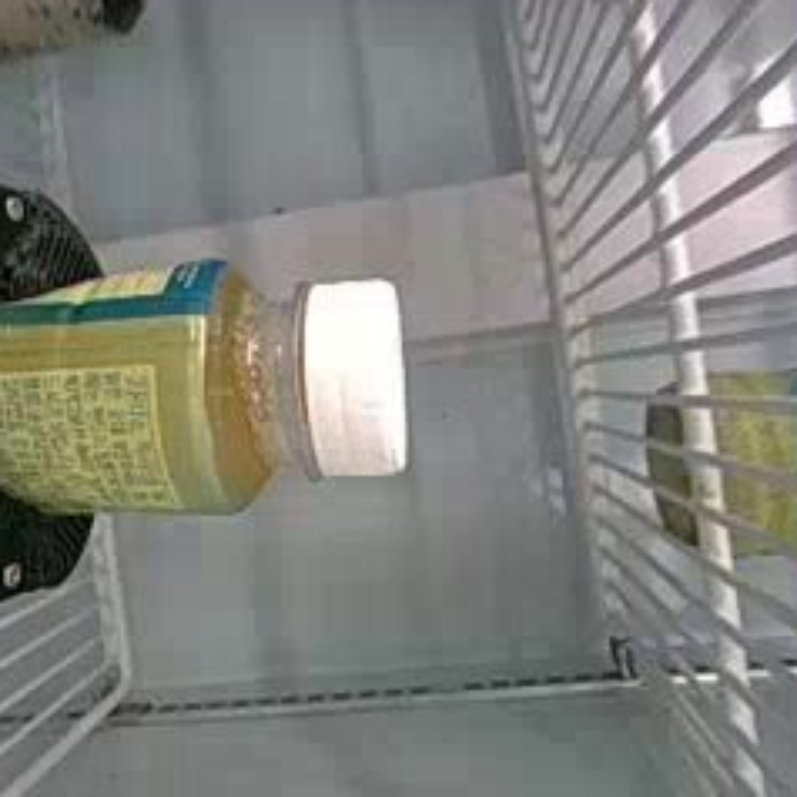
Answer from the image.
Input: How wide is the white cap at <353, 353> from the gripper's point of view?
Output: ~0.8 inches
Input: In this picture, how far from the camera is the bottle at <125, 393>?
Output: ~5.5 inches
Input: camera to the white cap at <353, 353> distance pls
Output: ~5.5 inches
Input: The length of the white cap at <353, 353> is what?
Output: ~1.5 inches
